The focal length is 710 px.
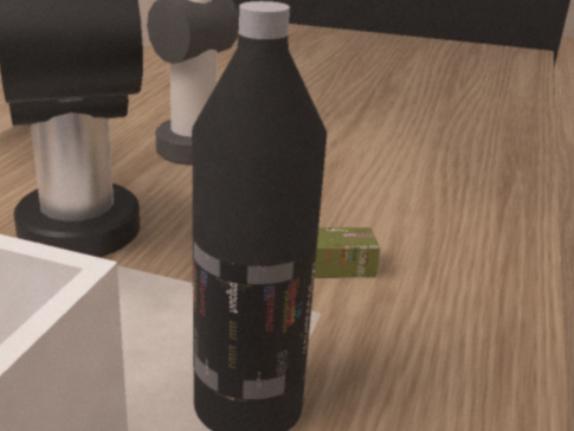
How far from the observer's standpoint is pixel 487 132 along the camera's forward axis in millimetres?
1151

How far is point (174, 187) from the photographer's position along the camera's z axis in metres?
0.912

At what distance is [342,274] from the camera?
0.741 m

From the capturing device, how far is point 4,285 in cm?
34.8

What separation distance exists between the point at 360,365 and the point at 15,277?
35.6cm

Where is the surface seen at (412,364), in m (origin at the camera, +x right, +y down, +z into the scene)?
(0.108, 0.129, 0.628)

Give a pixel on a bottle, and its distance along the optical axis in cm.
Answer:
(255, 233), 44.8 cm

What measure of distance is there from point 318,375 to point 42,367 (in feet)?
1.156

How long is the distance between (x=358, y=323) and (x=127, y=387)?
22.6 centimetres

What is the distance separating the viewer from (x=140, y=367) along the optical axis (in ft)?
1.957

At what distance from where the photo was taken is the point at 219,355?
19.70 inches

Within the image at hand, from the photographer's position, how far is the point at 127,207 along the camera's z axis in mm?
779

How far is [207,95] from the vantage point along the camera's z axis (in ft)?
3.151

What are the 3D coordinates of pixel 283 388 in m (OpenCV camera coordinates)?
(-0.003, 0.127, 0.518)
